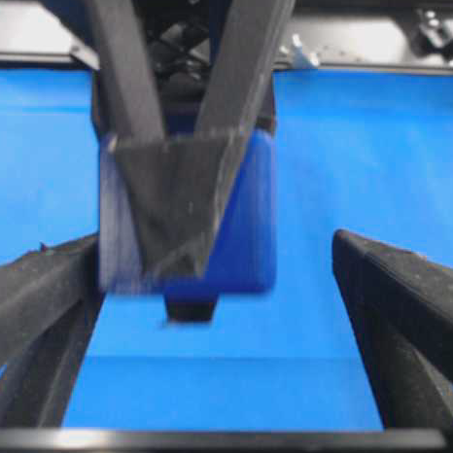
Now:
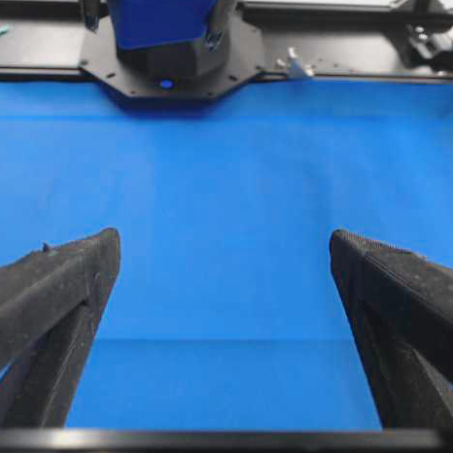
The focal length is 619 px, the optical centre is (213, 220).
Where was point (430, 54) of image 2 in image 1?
[441, 43]
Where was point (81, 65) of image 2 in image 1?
[72, 52]
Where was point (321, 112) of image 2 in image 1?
[326, 105]
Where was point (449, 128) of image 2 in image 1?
out of view
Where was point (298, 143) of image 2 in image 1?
[302, 139]
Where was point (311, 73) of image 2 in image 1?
[316, 62]
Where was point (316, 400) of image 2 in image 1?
[318, 425]
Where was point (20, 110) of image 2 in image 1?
[8, 100]
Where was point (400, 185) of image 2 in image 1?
[410, 186]
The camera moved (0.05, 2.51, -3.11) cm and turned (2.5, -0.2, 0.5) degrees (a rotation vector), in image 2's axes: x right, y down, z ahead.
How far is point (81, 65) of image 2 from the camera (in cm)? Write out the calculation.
Same point in image 1: (72, 52)
Lens distortion: small
With the camera's turn undone = (72, 52) rotated by (-2.5, 0.2, -0.5) degrees = (74, 82)
Shift in y = 82 - 65 = 17 px
Pixels from centre = 82 - 220 = -138 px
Depth = (focal length * move down - pixels from centre * move ahead) / shift = (619 * 2.51 - (-138) * (-3.11)) / 17 = (1553.69 - 429.18) / 17 = 1124.51 / 17 = 66.1 cm
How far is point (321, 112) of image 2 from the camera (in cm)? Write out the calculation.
Same point in image 1: (326, 105)
Lens distortion: small
With the camera's turn undone = (326, 105) rotated by (-2.5, 0.2, -0.5) degrees = (327, 132)
Shift in y = 132 - 112 = 20 px
Pixels from centre = 132 - 220 = -88 px
Depth = (focal length * move down - pixels from centre * move ahead) / shift = (619 * 2.51 - (-88) * (-3.11)) / 20 = (1553.69 - 273.68) / 20 = 1280.01 / 20 = 64.0 cm
